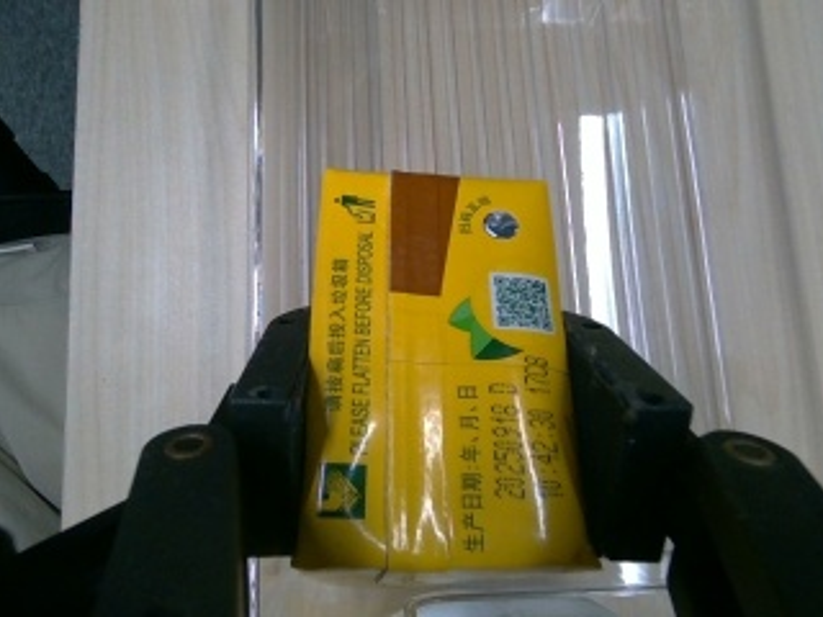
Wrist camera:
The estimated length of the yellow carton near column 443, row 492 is 5.6cm.
